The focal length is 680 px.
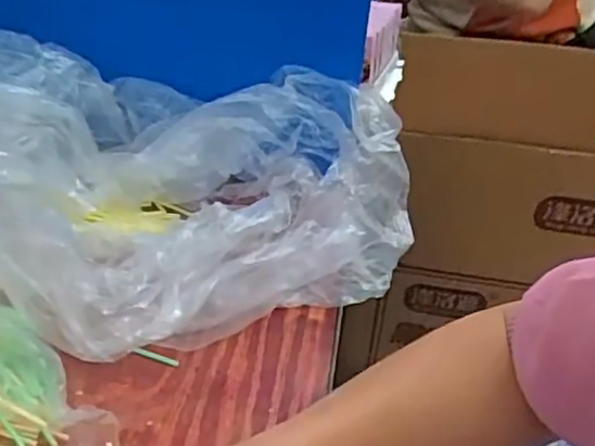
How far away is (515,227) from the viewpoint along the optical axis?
0.911 meters

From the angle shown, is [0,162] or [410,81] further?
[410,81]

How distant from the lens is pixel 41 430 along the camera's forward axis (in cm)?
47.2

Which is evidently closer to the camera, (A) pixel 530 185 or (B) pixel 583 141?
(A) pixel 530 185

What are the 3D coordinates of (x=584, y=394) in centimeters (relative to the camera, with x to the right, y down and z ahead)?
(13.1, 7.9, 32.4)

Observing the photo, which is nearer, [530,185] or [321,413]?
[321,413]

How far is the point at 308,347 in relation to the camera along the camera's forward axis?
575 mm

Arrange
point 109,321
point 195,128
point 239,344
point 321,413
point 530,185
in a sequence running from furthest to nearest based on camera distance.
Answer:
point 530,185
point 195,128
point 239,344
point 109,321
point 321,413

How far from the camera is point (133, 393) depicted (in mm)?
520

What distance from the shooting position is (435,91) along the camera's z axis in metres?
1.125

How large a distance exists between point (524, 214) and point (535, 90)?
298 mm

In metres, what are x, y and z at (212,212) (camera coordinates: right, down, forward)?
(-0.072, -0.009, 0.570)

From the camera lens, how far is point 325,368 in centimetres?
55.9

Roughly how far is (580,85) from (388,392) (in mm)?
882

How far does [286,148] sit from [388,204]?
11.6cm

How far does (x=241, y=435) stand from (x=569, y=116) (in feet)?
2.721

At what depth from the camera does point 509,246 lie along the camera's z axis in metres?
0.920

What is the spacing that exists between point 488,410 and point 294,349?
0.210 metres

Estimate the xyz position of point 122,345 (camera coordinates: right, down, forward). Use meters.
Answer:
(-0.134, 0.094, 0.507)

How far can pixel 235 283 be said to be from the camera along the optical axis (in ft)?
1.913

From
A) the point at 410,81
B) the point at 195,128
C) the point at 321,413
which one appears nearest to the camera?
the point at 321,413

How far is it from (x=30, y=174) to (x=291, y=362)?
0.294 m

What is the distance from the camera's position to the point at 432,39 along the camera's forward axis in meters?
1.112
